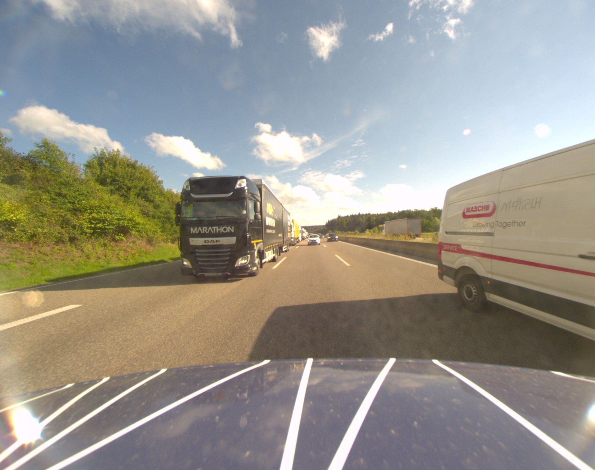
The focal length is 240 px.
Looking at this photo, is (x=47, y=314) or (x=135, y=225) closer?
(x=47, y=314)

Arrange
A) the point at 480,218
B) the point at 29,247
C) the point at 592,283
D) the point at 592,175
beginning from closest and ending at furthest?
1. the point at 592,283
2. the point at 592,175
3. the point at 480,218
4. the point at 29,247

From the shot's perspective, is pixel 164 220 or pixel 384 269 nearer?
pixel 384 269

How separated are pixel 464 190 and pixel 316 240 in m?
31.6

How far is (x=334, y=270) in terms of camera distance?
1080 cm

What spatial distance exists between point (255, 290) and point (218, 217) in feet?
12.2

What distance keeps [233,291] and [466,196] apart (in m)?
6.52

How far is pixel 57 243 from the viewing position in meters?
16.2

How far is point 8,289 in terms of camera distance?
367 inches

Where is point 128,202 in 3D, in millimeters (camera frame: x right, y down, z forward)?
(-17508, -3399, 26584)

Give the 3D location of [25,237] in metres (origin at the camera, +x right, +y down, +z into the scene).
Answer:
(-14.68, 0.17, 14.13)

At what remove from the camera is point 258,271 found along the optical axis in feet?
31.3

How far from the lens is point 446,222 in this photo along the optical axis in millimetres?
5157

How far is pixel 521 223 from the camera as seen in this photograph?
10.8ft

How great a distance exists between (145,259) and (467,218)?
22345 millimetres

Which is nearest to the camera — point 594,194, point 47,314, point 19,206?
point 594,194

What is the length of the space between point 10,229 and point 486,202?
20.7 m

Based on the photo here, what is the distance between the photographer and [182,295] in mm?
7272

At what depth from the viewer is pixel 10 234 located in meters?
13.7

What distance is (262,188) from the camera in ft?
35.1

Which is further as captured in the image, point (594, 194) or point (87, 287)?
point (87, 287)

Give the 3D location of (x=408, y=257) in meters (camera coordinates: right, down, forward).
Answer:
(7.04, 1.39, 14.86)

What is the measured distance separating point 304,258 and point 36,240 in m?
15.4
